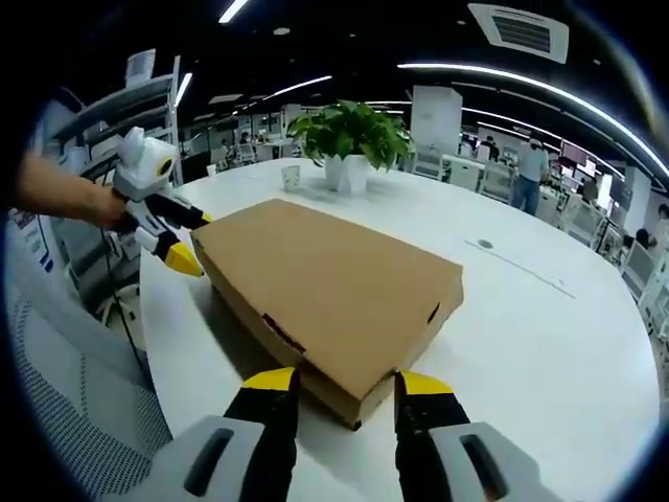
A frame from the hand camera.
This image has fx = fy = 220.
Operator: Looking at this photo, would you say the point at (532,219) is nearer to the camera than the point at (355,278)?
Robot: No
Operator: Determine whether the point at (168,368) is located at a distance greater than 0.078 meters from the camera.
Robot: Yes
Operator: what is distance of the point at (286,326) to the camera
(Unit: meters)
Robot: About 0.12 meters
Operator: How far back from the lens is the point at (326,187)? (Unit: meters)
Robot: About 0.74 meters
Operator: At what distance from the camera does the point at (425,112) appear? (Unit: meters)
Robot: About 4.17 meters
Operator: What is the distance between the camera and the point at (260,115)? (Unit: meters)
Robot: About 5.06 meters
